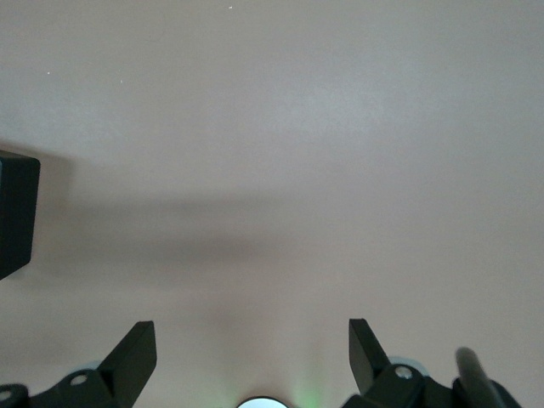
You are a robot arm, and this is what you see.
Where in the image do you see the black box, and how far from the camera (in cm)? It may not be in the frame, in which case answer 'NOT_FOUND'. (x=14, y=213), 59.2cm
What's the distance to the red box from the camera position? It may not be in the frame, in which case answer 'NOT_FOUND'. NOT_FOUND
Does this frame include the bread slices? no
I'm trying to figure out if the point at (x=325, y=358) or the point at (x=468, y=84) is closer to the camera. Which? the point at (x=468, y=84)
